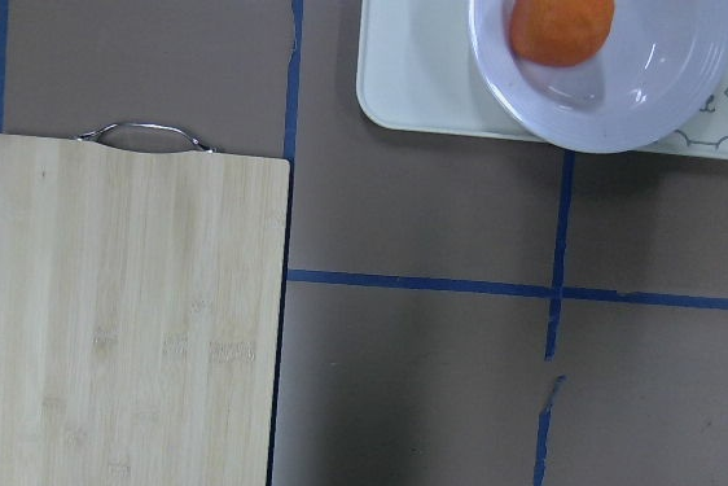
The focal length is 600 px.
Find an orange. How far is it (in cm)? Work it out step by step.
Pixel: (557, 33)
Edges: (511, 33), (608, 33)
Span in pixels = 608 - 511 = 97 px
True span ~ 7.1 cm
Distance from the camera = focal length * true span / span in pixels = 600 * 7.1 / 97 = 43.9 cm
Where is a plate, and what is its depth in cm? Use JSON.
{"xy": [661, 61], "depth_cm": 51.2}
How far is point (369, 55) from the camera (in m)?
0.50
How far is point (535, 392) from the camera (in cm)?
52.6
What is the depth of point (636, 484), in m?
0.54
